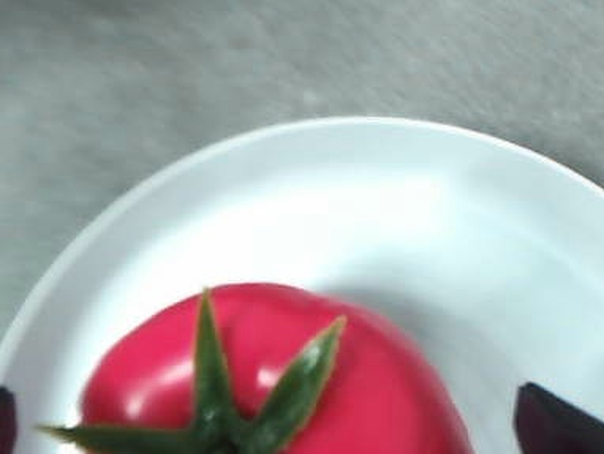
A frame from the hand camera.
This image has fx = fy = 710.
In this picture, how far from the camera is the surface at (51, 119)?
0.213 metres
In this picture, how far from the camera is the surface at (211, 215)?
0.192 metres
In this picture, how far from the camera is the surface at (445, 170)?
0.183 metres
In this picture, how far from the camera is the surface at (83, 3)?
0.222 metres
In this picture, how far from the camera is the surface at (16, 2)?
0.225 metres
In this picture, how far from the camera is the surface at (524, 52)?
0.199 metres
